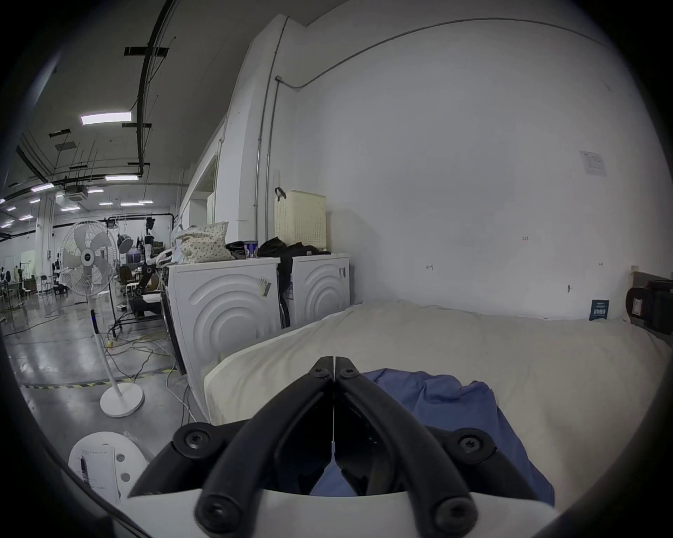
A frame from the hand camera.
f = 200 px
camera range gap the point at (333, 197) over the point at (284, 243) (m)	0.37
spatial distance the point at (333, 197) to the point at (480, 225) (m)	1.25
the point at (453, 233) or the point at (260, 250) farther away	point at (260, 250)
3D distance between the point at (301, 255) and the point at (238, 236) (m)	0.90
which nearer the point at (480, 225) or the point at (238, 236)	point at (480, 225)
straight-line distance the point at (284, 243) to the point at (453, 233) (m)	1.16
